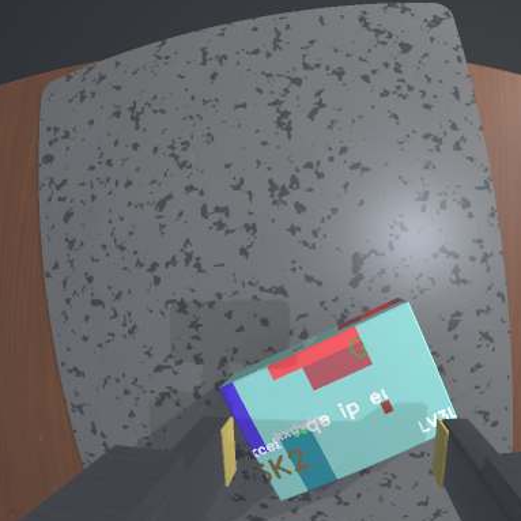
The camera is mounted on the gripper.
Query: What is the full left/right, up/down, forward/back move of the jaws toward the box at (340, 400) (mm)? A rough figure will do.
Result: 3 mm right; 6 mm up; 43 mm forward
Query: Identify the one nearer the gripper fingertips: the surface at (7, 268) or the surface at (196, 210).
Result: the surface at (196, 210)
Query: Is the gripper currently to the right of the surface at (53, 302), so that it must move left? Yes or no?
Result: yes
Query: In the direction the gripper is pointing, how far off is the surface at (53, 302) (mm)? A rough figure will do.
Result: 79 mm
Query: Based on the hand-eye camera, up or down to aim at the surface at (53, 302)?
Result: up
